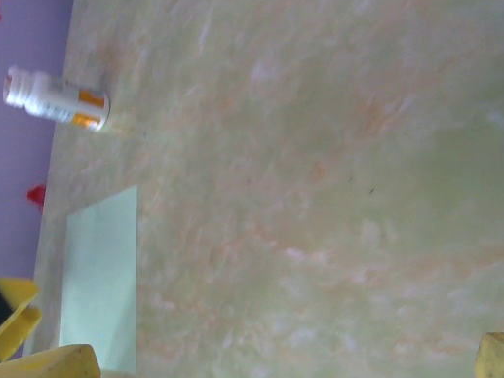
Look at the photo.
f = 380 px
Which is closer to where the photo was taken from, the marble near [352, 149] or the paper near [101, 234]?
Should be the marble.

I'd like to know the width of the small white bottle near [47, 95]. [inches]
Approximately 2.0 in.

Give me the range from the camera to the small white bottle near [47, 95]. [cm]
The depth is 43.5 cm.

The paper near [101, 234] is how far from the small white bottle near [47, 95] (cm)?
Approximately 17.2 cm.

